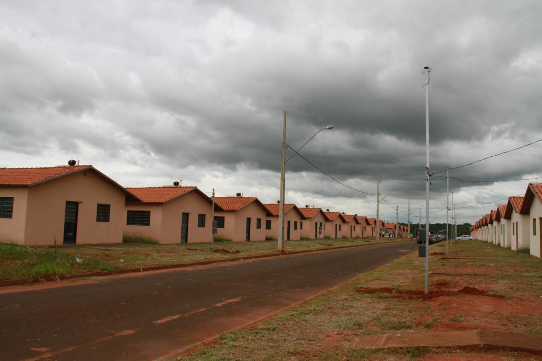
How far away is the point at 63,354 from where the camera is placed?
5551 millimetres

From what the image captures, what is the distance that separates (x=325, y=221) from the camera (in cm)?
6122

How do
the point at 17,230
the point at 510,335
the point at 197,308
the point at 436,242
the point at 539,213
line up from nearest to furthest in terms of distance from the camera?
1. the point at 510,335
2. the point at 197,308
3. the point at 17,230
4. the point at 539,213
5. the point at 436,242

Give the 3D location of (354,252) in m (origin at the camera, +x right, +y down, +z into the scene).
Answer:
(6.29, 5.44, 31.05)

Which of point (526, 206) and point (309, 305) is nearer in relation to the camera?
point (309, 305)

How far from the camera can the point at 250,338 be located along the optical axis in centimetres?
623

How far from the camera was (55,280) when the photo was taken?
12094mm

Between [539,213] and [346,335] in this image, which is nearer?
[346,335]

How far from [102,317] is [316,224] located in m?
49.4

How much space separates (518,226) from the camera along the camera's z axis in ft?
96.1

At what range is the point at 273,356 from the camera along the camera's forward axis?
538cm

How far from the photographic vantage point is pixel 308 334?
654 centimetres

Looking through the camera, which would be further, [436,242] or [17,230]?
[436,242]

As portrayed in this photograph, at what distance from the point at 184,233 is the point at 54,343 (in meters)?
24.1

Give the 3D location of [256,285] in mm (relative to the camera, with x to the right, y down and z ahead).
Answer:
(-425, 3139, 12289)

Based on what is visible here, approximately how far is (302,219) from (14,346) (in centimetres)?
4701

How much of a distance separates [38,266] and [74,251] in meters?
5.31

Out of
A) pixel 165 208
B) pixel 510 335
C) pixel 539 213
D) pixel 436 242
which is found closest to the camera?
pixel 510 335

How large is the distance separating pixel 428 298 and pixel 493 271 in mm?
7628

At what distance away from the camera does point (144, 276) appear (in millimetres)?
13516

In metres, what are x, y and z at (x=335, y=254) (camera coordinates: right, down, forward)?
(4.32, 4.98, 27.58)

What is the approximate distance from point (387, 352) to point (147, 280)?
8990 millimetres

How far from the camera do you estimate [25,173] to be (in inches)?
825
